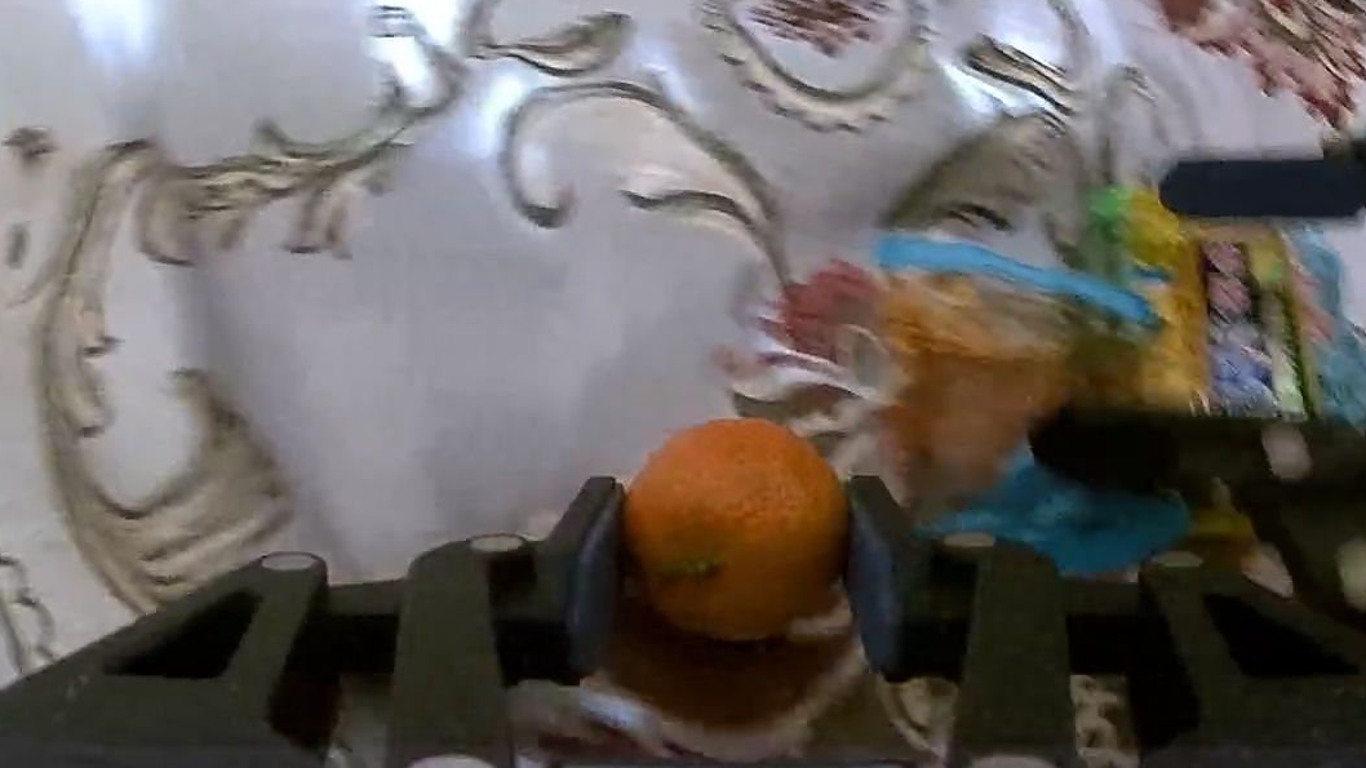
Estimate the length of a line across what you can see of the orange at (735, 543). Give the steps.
Physical span ≈ 3.3 cm
Opposite edges: (735, 420), (735, 639)
Span in the image = 639 - 420 = 219 px
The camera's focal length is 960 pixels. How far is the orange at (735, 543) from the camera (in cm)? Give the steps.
Distance = focal length · physical span / span in the image = 960 · 3.3 / 219 = 14.5 cm
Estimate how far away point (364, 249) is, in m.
0.180
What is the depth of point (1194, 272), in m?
0.227
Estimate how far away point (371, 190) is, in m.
0.187
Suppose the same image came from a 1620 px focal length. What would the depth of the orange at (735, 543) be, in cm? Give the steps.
Distance = focal length · physical span / span in the image = 1620 · 3.3 / 219 = 24.4 cm
